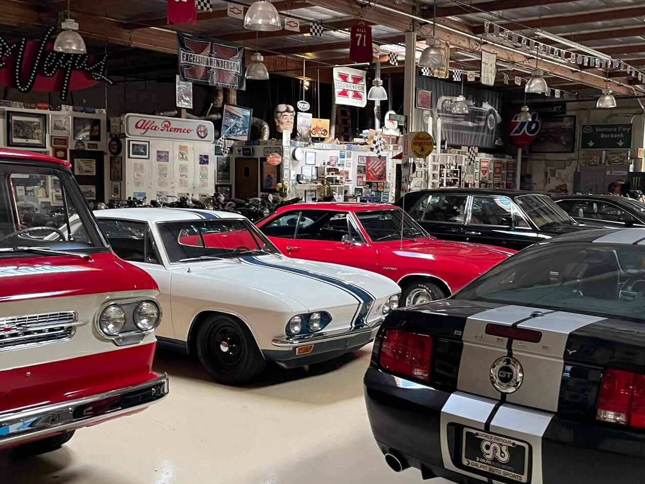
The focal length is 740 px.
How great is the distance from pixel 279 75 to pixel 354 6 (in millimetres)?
7804

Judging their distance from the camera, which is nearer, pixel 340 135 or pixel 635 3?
pixel 635 3

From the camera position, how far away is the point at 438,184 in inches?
743

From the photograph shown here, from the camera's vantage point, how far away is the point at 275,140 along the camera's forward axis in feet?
52.5

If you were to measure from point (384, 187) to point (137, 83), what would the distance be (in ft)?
26.1

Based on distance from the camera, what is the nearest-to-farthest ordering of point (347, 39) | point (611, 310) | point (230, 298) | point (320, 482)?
point (611, 310), point (320, 482), point (230, 298), point (347, 39)

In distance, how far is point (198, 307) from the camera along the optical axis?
5.50 metres

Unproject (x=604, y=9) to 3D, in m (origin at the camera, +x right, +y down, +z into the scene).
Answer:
(4.72, -3.88, 12.10)

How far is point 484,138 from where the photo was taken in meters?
21.4

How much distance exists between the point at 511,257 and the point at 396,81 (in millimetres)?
17648

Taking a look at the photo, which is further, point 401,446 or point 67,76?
point 67,76

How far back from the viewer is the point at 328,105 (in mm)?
21143

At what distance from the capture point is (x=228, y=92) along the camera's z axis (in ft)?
51.0

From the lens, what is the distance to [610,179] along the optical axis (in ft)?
73.5

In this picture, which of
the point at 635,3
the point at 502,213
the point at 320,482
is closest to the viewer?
the point at 320,482

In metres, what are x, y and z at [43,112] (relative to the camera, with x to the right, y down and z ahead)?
(-4.28, -2.00, 11.84)

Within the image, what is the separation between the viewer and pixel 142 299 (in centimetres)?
359

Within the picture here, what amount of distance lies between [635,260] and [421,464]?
137cm

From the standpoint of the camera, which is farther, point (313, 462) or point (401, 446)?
point (313, 462)

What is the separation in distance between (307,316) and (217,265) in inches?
41.0

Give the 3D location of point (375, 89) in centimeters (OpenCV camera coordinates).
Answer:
(94, -269, 1304)

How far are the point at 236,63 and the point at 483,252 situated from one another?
23.1 feet

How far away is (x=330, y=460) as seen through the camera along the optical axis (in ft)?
13.2
